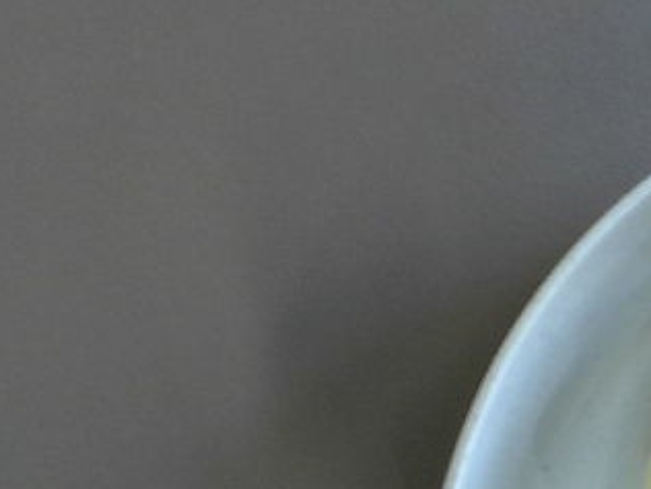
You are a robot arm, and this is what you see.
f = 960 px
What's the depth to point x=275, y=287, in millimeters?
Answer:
170 mm
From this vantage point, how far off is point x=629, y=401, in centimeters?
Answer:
17.1 cm
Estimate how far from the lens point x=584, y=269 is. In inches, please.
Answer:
6.7 in
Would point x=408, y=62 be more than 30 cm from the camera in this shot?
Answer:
Nope
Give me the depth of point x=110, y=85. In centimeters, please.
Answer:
16.6 cm
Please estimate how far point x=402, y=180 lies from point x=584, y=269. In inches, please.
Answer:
1.4 in
